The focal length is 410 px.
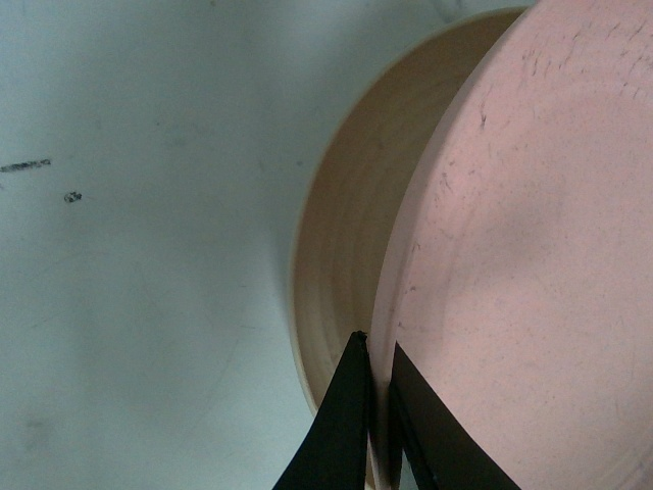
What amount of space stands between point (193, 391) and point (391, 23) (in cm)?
17.7

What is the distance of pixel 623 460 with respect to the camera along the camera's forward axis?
169 mm

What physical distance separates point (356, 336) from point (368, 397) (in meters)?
0.020

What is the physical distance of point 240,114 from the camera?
0.165 metres

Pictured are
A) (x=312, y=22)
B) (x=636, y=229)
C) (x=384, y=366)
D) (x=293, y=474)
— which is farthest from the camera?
(x=312, y=22)

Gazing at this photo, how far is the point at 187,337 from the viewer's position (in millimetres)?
160

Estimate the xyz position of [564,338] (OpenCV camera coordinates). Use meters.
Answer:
(0.082, 0.030, 0.138)

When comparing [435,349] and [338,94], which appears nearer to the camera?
[435,349]

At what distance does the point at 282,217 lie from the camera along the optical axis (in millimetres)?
168

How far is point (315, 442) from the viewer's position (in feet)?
0.216

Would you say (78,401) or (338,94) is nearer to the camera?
(78,401)

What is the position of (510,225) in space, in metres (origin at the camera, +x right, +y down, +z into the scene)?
(0.055, -0.008, 0.121)

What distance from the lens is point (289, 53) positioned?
0.169m

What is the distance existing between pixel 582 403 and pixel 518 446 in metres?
0.032

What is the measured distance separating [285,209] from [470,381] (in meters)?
0.095

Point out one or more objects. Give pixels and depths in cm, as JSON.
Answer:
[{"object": "beige plate", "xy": [337, 256], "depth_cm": 16.2}]

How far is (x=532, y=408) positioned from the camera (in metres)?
0.138

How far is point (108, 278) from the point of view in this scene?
0.153m
